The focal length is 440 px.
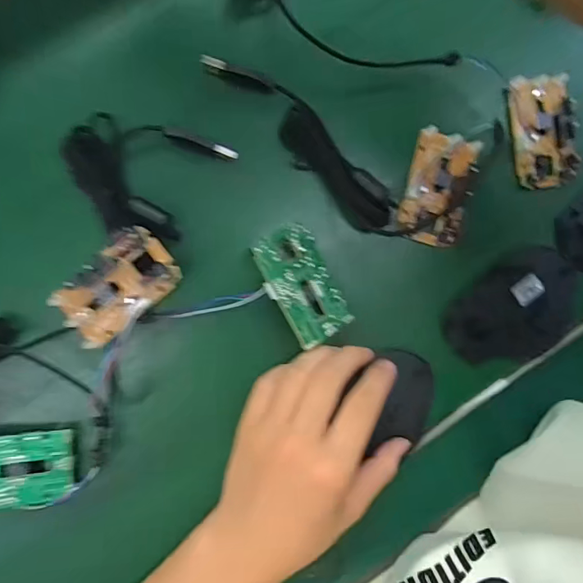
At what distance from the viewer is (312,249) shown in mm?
302

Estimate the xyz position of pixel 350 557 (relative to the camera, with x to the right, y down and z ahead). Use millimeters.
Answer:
(41, 186, 310)

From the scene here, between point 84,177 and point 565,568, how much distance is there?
1.090 ft

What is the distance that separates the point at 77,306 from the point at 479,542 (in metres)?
0.275

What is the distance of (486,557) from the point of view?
0.761ft

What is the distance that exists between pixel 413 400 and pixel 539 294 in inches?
4.85

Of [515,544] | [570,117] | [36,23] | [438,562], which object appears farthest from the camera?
[570,117]

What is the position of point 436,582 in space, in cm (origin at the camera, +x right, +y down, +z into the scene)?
(8.0, 16.1, 24.5)

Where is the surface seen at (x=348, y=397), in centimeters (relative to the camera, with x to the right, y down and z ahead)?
(3.5, 6.5, 26.9)

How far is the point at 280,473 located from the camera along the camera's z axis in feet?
0.844

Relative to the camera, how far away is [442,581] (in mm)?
242

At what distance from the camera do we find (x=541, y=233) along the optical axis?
0.334 metres

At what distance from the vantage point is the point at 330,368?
0.278m

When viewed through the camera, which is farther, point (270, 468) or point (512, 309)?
point (512, 309)

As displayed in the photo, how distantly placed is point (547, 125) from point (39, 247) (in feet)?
1.281

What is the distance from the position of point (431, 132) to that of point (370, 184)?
6.6 cm

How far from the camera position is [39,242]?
325mm

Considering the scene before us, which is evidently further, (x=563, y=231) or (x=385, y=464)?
(x=563, y=231)

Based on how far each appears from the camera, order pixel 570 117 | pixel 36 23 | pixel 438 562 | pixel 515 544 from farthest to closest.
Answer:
pixel 570 117 → pixel 36 23 → pixel 438 562 → pixel 515 544

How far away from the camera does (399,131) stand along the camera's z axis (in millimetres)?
355

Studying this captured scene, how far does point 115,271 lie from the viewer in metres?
0.277

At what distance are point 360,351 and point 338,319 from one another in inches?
1.01

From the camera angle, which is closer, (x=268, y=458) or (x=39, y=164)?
(x=268, y=458)
